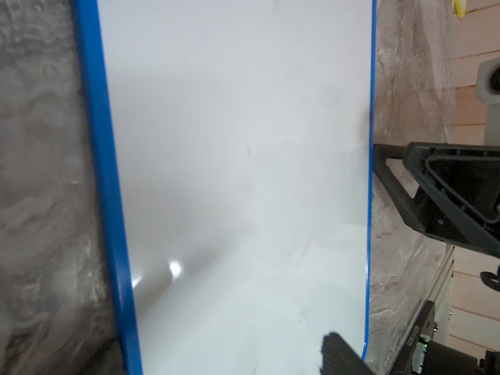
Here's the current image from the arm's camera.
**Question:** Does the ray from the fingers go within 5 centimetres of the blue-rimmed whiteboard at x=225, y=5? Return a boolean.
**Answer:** false

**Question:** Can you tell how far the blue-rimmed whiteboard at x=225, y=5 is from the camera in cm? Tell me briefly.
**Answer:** 11.7 centimetres from the camera.

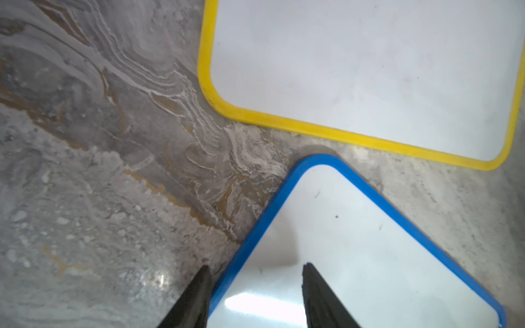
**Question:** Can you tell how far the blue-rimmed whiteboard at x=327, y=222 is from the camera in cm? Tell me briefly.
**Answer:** 10.7 centimetres from the camera.

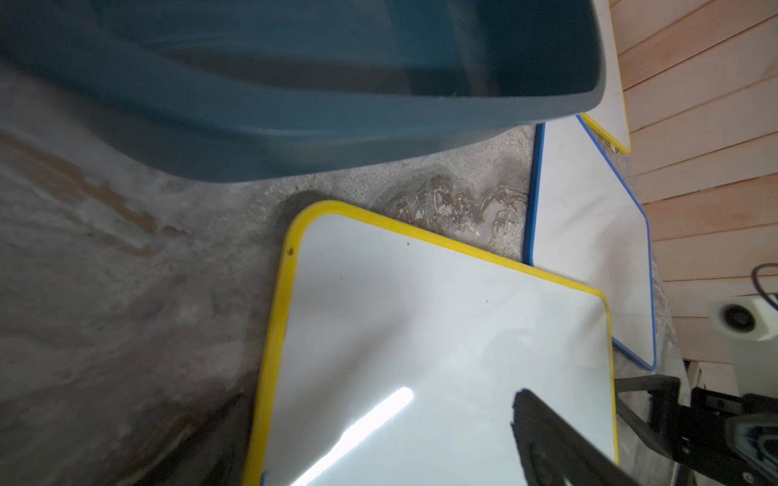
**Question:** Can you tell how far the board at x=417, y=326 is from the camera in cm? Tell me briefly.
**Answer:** 14.3 centimetres from the camera.

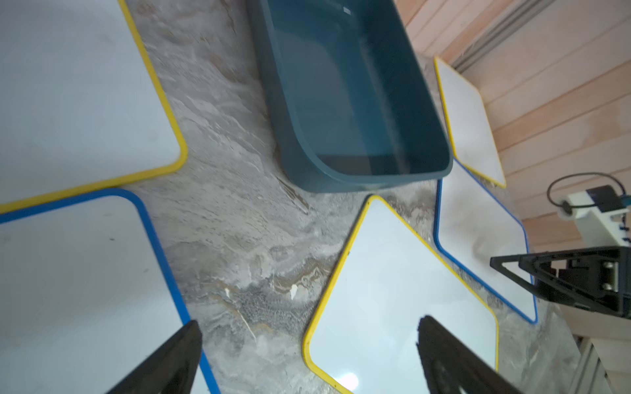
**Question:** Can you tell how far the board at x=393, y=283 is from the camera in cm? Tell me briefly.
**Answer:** 27.8 centimetres from the camera.

